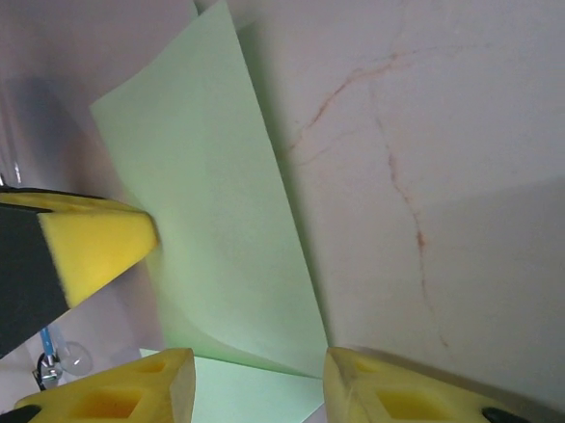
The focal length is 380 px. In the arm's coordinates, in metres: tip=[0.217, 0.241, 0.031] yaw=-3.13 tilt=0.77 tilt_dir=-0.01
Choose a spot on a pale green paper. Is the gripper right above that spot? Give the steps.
Pale green paper: at (182, 127)
Going straight down, the gripper lands at: (310, 327)
Offset right in the image ≈ -0.053 m
Offset up in the image ≈ 0.049 m
Image right, in the arm's axes = (cos(yaw), sin(yaw)) = (cos(-3.13), sin(-3.13)) = (-1.000, -0.012)
Image up, in the arm's axes = (-sin(yaw), cos(yaw)) = (0.012, -1.000)
Move = offset right × image right + offset up × image up = -0.053 × (-1.000, -0.012) + 0.049 × (0.012, -1.000) = (0.054, -0.048) m
New position = tip + move = (0.217, 0.241) + (0.054, -0.048) = (0.271, 0.193) m
Distance to move = √(0.054² + (-0.048)²) = 0.072 m
Lined up (within 0.02 m)? 0.072 ≥ 0.02, so no
